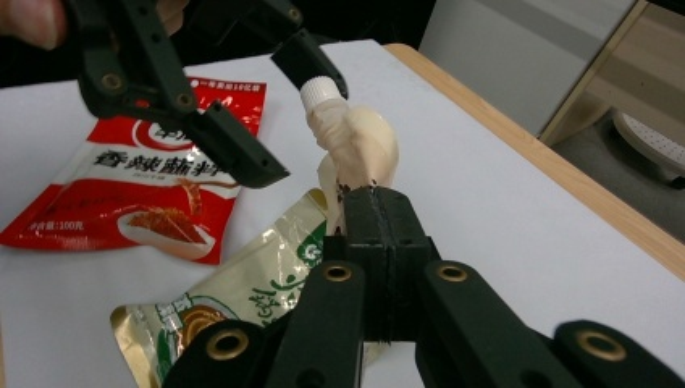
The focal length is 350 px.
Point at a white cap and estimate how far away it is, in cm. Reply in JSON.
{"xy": [320, 91], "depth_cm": 16.7}
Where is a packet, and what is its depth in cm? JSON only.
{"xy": [139, 193], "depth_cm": 27.8}
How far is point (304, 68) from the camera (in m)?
0.180
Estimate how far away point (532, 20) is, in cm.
125.5
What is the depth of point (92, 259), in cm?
25.7
